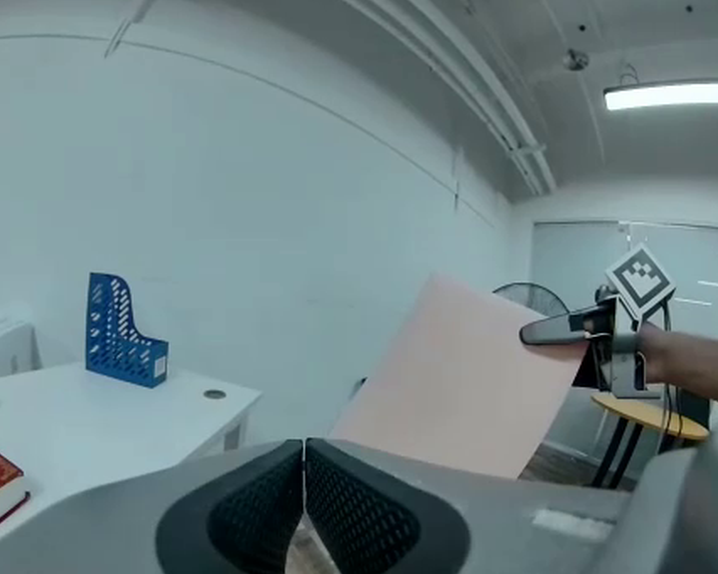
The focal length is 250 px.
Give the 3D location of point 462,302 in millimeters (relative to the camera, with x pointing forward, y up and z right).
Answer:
(366, -20, 150)

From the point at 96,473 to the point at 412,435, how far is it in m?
0.49

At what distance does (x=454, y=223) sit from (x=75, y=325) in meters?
2.59

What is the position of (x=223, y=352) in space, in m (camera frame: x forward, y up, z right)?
(1.030, -0.301, -0.616)

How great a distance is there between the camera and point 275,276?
3.908 ft

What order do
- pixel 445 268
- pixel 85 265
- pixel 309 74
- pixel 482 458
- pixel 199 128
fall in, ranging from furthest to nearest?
pixel 445 268
pixel 309 74
pixel 199 128
pixel 85 265
pixel 482 458

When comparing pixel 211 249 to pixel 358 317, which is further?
pixel 358 317

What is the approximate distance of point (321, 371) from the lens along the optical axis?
1.39m

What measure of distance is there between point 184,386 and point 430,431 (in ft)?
2.34

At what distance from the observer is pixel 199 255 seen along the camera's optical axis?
0.95m

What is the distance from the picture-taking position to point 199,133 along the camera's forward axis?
910mm

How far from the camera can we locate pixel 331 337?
1427 millimetres

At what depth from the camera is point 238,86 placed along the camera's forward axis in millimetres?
1001

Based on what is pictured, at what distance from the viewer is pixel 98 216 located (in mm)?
665

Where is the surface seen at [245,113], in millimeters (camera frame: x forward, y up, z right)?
(1039, 865, -513)

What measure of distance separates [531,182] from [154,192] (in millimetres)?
3395

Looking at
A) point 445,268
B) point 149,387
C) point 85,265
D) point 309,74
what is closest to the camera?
point 149,387

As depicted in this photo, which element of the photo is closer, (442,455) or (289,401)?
(442,455)

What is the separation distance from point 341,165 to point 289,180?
14.32 inches

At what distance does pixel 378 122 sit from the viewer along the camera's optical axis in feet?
5.25

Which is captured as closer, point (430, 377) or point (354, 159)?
point (430, 377)

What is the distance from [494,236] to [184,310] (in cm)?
301.5

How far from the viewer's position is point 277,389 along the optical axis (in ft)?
4.00
